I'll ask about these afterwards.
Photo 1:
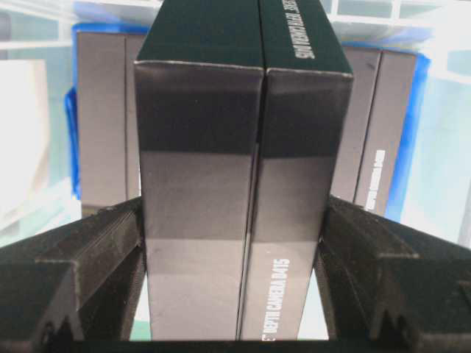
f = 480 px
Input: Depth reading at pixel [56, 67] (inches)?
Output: 13.8in
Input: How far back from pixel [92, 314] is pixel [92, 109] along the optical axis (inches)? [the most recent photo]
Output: 7.3in
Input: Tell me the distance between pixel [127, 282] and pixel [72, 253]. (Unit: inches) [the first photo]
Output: 1.3in
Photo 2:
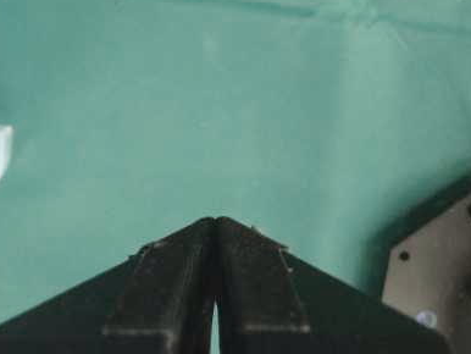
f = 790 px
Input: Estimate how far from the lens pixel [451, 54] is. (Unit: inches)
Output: 15.0in
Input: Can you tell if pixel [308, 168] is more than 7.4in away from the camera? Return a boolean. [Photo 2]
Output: True
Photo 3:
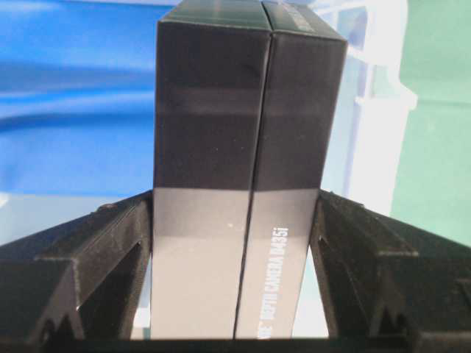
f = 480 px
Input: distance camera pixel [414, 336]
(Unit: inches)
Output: 3.2in
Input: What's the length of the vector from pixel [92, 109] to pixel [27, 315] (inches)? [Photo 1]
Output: 9.5in
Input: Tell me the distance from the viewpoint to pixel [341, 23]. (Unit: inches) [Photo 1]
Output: 10.2in
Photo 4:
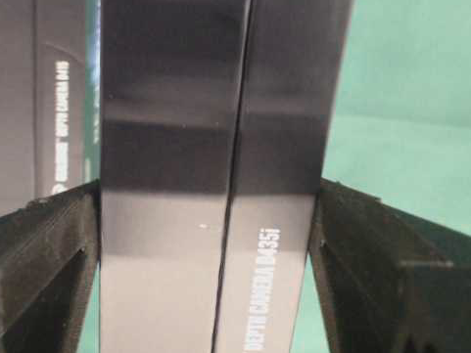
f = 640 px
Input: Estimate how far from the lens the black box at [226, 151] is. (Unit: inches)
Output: 5.5in
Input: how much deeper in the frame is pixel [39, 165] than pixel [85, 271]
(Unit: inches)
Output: 6.6in
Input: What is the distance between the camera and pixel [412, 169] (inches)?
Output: 16.3in
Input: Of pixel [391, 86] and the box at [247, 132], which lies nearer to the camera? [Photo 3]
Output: The box at [247, 132]
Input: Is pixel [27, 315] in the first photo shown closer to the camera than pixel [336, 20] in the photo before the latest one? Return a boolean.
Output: True
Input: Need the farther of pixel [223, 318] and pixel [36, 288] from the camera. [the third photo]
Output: Pixel [223, 318]
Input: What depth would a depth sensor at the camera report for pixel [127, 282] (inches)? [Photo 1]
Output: 5.1in
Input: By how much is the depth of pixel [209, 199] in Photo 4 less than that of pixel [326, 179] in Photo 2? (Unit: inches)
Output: 9.9in
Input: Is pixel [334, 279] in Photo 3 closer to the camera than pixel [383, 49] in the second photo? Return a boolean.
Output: True
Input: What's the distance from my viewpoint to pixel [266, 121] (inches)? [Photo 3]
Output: 5.3in
